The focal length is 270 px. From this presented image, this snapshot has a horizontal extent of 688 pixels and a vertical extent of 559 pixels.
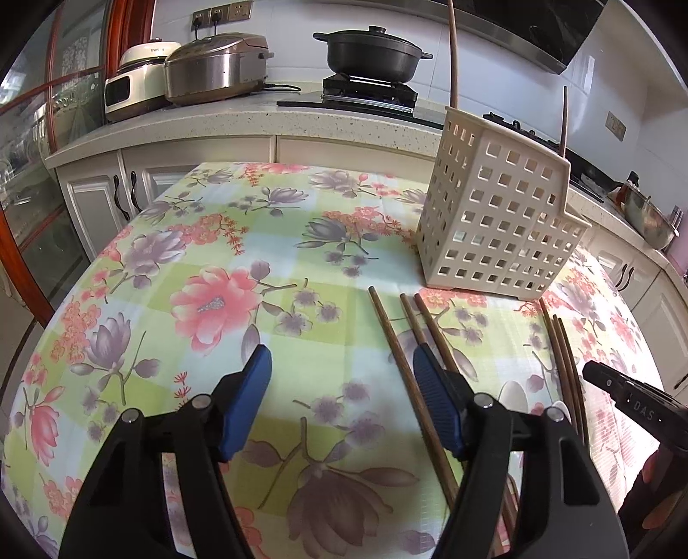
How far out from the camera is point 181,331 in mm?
165

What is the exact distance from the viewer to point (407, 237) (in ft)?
0.93

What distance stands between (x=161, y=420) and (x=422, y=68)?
3.426 ft

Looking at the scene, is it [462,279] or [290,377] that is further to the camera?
[462,279]

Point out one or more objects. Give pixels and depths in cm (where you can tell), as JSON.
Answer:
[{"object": "black pot", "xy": [369, 47]}, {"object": "white lattice basket", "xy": [499, 224], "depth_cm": 17.4}, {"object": "kitchen counter", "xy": [257, 125], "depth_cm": 34.4}]

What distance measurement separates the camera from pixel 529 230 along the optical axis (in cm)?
17.3

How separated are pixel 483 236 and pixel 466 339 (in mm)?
82

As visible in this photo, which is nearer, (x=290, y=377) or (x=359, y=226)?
(x=290, y=377)

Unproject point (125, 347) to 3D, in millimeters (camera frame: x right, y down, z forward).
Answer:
(-162, 48, 144)

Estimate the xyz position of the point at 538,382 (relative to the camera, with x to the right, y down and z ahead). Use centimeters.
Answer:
(16.1, 8.2, 16.3)

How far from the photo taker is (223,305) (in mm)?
188

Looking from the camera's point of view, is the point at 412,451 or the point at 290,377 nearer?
the point at 412,451

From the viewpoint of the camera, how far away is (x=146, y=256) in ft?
0.71

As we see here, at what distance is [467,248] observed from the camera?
19.3 centimetres

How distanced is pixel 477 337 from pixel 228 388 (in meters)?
0.19

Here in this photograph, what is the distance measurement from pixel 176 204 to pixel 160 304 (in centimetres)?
18.4

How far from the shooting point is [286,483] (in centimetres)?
10.7

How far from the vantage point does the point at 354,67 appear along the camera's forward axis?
0.45m
